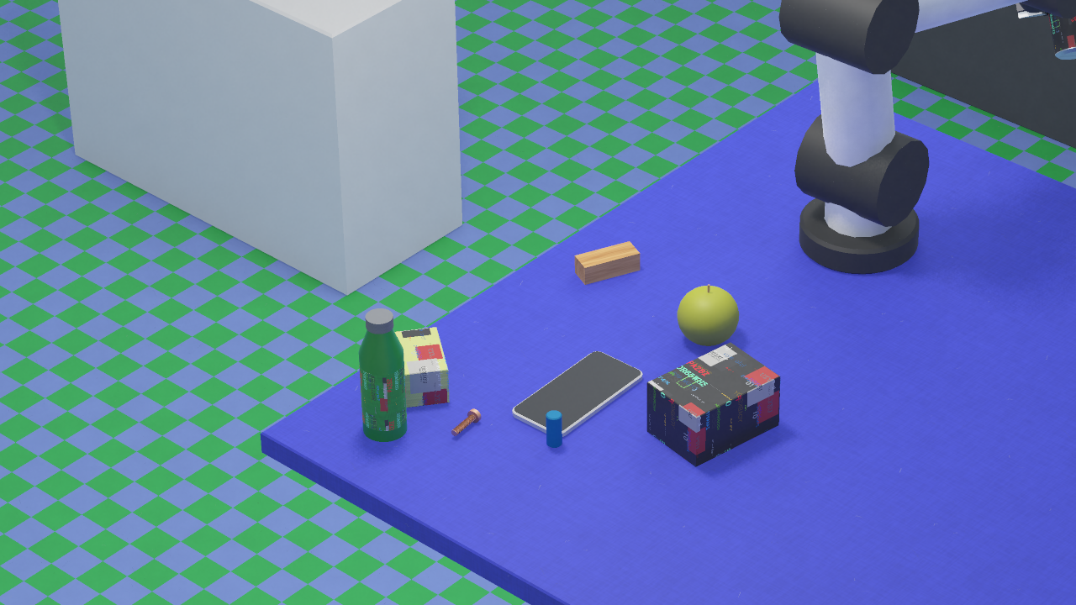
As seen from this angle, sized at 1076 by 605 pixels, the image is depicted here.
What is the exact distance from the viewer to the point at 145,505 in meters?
4.82

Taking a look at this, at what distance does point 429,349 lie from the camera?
3.65 metres

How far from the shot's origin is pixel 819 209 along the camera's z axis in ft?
12.76

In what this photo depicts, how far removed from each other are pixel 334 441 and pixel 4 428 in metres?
1.51

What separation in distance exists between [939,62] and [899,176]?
1.97 meters

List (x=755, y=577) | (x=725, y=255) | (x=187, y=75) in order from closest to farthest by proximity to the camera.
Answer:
(x=755, y=577)
(x=725, y=255)
(x=187, y=75)

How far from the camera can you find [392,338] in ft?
11.57

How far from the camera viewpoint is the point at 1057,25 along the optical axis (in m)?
4.08

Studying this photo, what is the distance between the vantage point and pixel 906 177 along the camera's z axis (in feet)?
12.48

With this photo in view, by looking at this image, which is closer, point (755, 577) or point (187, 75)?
point (755, 577)

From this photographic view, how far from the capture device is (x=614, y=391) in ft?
11.95

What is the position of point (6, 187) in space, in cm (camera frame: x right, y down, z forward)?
(-89.9, -19.4, 554.3)

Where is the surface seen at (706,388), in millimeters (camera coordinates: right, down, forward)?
(182, 93, 3543)

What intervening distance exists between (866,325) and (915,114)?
1.99 m

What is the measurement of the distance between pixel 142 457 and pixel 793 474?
1640mm

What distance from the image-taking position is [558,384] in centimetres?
365.4

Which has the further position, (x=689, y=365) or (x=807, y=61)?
(x=807, y=61)
